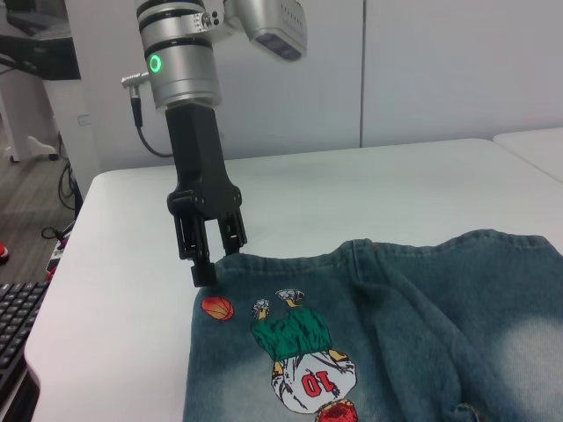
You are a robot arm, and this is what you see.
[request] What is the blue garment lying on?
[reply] The blue garment is lying on a white table.
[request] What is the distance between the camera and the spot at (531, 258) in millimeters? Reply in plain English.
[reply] Maybe 473 mm.
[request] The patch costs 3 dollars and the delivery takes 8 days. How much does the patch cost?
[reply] The patch costs 3 dollars.
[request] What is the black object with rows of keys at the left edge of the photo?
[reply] It is a keyboard.
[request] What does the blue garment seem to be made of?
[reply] Denim fabric
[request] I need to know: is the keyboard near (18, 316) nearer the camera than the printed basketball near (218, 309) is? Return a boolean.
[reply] False
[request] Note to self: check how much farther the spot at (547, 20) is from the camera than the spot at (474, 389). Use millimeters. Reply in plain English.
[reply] The spot at (547, 20) sits 426 mm further back.
